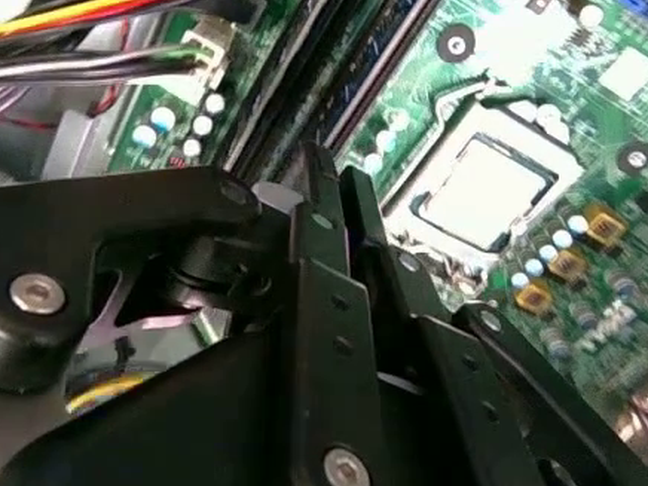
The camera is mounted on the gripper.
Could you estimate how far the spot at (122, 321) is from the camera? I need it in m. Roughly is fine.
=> 0.10 metres
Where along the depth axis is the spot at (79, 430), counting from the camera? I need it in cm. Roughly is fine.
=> 6 centimetres
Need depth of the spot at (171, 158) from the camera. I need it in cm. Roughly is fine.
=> 20 centimetres
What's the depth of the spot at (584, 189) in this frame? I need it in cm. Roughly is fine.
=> 21 centimetres
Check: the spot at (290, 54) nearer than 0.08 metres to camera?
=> No
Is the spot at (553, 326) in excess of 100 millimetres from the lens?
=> Yes
